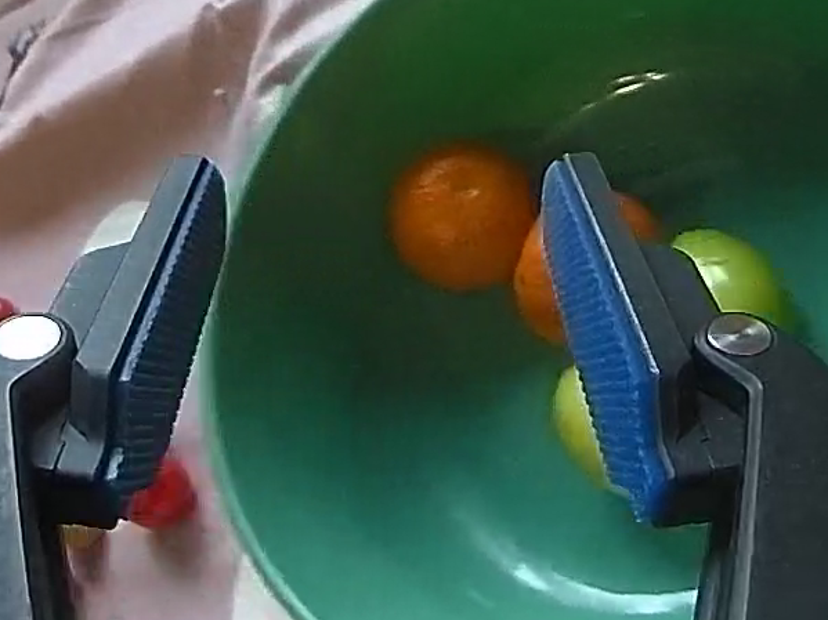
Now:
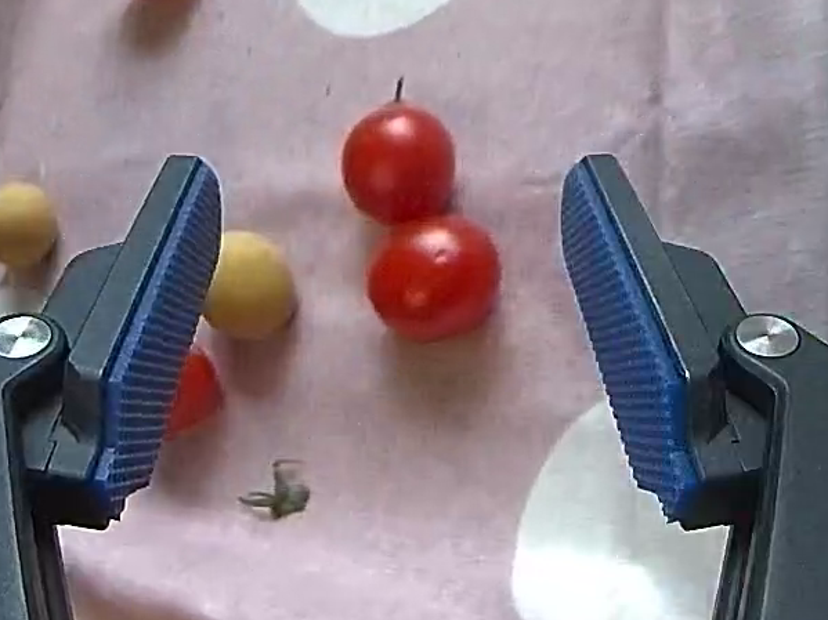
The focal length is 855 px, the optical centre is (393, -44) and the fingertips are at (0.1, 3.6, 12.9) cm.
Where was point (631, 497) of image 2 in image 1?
[272, 604]
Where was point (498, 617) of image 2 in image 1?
out of view
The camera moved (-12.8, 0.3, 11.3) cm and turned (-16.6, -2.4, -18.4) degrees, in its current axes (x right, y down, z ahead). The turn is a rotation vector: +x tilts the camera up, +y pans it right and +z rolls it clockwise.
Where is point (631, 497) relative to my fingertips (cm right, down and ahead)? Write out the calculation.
In image 1: (272, 604)
Lens distortion: too large to triangulate
Estimated depth ~ 14.6 cm
Right of the camera ~ 4.9 cm
Down from the camera ~ 11.2 cm
From the fingertips = (right, down, depth) - fingertips = (4.9, 11.2, 14.6) - (0.1, 3.6, 12.9) = (4.8, 7.6, 1.7) cm
Is that point where the fingertips would close? no
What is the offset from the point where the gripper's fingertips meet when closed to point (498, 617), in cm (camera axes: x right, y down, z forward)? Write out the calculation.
In image 1: out of view, so can't triangulate
Estimated depth ~ 13.4 cm
Right of the camera ~ 2.1 cm
Down from the camera ~ 13.4 cm
From the fingertips = (right, down, depth) - fingertips = (2.1, 13.4, 13.4) - (0.1, 3.6, 12.9) = (2.0, 9.8, 0.5) cm
Is that point where the fingertips would close? no
